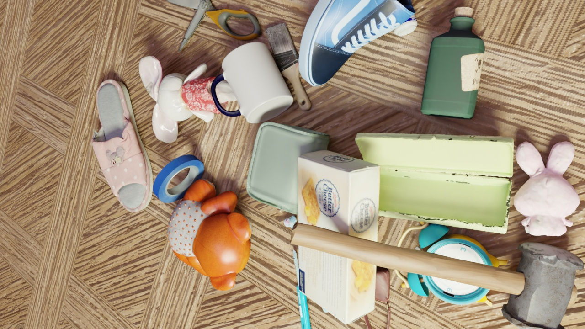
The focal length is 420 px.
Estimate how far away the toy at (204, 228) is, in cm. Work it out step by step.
Edges: (173, 210), (248, 261)
True size parallel to the image plane ≈ 15.1 cm
Size in the image = √((248 − 173)² + (261 − 210)²) = 91 px
Distance from the camera = focal length × true size ÷ size in the image = 420 × 15.1 ÷ 91 = 69.7 cm
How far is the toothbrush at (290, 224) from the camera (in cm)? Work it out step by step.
Edges: (291, 215), (324, 312)
True size parallel to the image plane ≈ 15.8 cm
Size in the image = √((324 − 291)² + (312 − 215)²) = 102 px
Distance from the camera = focal length × true size ÷ size in the image = 420 × 15.8 ÷ 102 = 65.1 cm
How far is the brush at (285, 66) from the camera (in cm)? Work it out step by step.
Edges: (275, 25), (305, 110)
True size parallel to the image plane ≈ 14.3 cm
Size in the image = √((305 − 275)² + (110 − 25)²) = 90 px
Distance from the camera = focal length × true size ÷ size in the image = 420 × 14.3 ÷ 90 = 66.7 cm
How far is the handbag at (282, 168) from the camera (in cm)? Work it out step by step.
Edges: (297, 126), (271, 206)
True size parallel to the image plane ≈ 12.6 cm
Size in the image = √((297 − 271)² + (206 − 126)²) = 84 px
Distance from the camera = focal length × true size ÷ size in the image = 420 × 12.6 ÷ 84 = 63.0 cm
